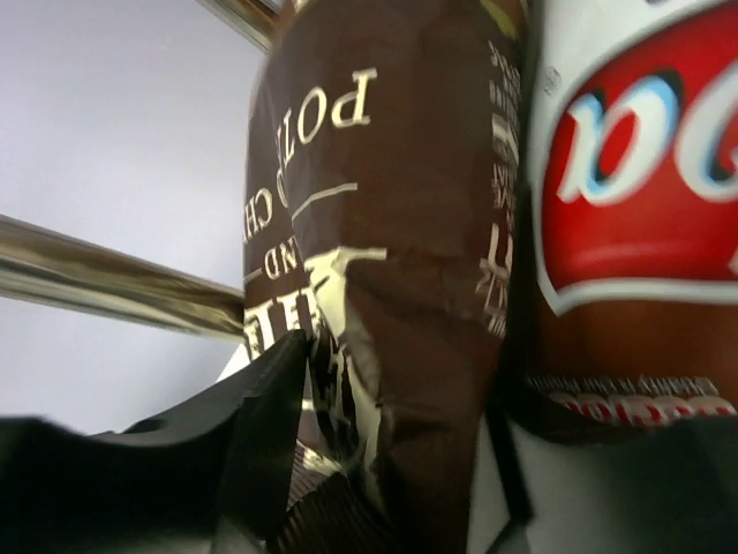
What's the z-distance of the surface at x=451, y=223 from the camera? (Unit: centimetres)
It's 9.2 cm away.
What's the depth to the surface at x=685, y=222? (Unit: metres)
Depth: 0.079 m.
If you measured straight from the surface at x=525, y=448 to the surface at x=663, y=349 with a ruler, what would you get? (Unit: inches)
My estimate is 1.7 in.
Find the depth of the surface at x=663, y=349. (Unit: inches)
It's about 3.4 in away.
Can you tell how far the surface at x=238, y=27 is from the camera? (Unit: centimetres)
It's roughly 23.7 cm from the lens.
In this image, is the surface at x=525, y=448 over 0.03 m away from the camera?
Yes
